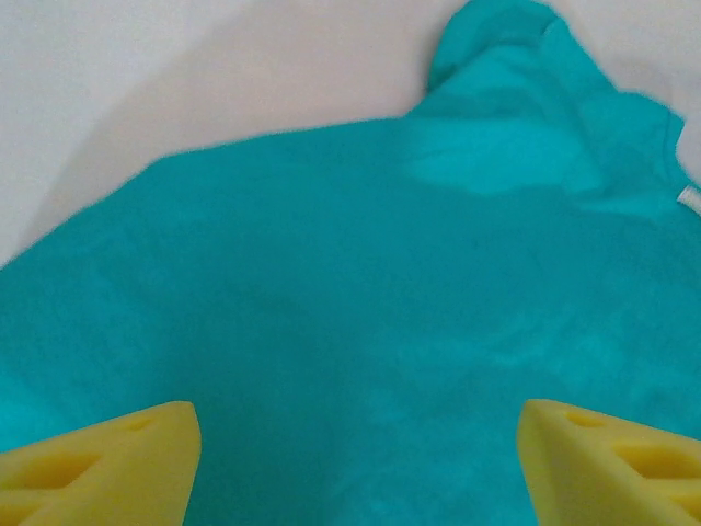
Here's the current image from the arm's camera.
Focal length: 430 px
(1) What's the camera's distance to the point at (x=386, y=181)?
A) 0.357m
B) 0.543m
C) 0.235m
D) 0.154m
Solution: C
(2) Camera-to-point at (x=552, y=128) range?
A) 0.141m
B) 0.069m
C) 0.289m
D) 0.592m
Solution: C
(3) Between the point at (x=77, y=422) and the point at (x=473, y=342), how far is it?
A) 0.177m
B) 0.115m
Solution: A
(4) Where along the depth axis is the point at (x=536, y=197), counting from the camera?
A) 0.186m
B) 0.278m
Solution: B
(5) Checking: how far is the point at (x=50, y=470) from the point at (x=536, y=197)?
A) 0.606m
B) 0.059m
C) 0.128m
D) 0.279m
Solution: D
